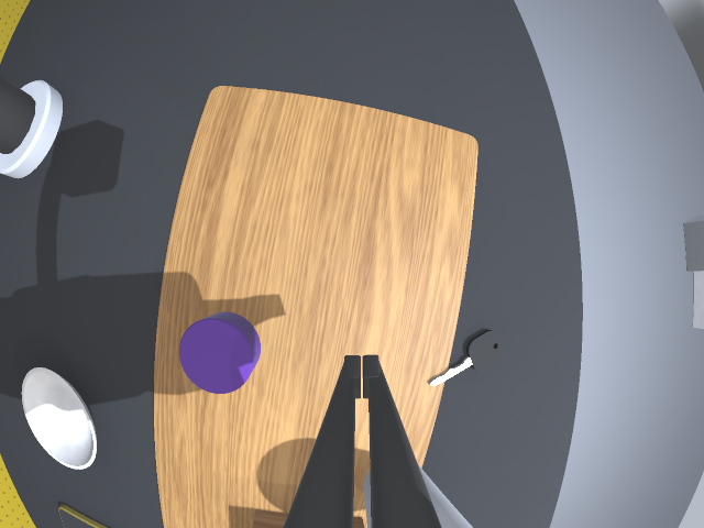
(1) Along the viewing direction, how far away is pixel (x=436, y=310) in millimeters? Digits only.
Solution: 208
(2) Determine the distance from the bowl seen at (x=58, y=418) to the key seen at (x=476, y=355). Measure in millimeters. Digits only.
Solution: 341
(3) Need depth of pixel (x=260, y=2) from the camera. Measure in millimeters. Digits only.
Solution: 200
